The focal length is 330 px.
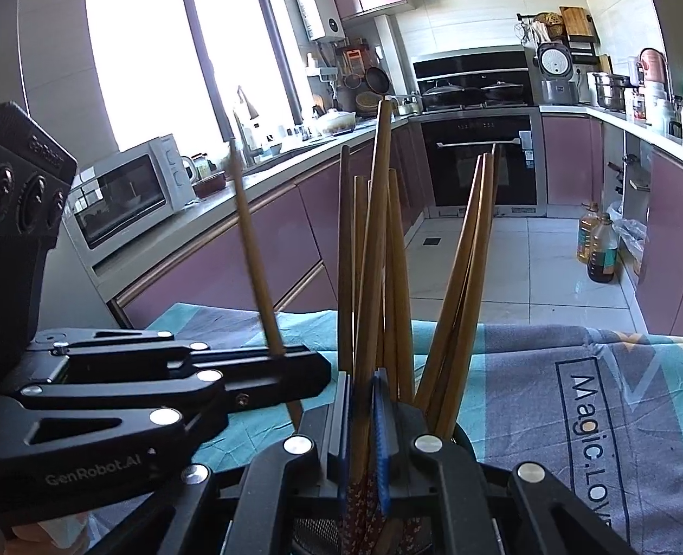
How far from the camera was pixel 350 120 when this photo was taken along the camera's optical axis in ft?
6.124

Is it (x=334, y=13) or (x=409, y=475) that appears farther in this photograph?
(x=334, y=13)

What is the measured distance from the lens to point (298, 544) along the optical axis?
9.4 cm

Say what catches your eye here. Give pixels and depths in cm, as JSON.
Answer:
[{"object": "standing chopsticks", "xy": [459, 294], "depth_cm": 12.5}]

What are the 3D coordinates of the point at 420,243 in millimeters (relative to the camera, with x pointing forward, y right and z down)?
(2091, 506, -220)

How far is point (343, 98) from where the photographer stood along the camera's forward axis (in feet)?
7.536

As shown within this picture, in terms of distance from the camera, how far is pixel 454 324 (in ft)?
0.411

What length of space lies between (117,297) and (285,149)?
4.496 feet

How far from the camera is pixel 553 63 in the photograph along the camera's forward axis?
5.273 ft

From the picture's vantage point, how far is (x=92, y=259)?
0.689m

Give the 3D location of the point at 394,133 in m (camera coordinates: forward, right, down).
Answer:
(1.973, 0.329, -0.927)

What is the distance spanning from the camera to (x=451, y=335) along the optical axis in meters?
0.125

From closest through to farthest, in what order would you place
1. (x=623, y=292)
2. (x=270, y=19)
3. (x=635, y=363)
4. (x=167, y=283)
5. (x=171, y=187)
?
(x=635, y=363), (x=167, y=283), (x=171, y=187), (x=623, y=292), (x=270, y=19)

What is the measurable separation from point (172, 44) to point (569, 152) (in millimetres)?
2377

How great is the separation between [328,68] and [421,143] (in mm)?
880

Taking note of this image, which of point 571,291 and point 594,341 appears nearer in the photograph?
point 594,341

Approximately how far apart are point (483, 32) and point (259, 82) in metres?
1.698

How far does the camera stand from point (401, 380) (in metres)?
0.129
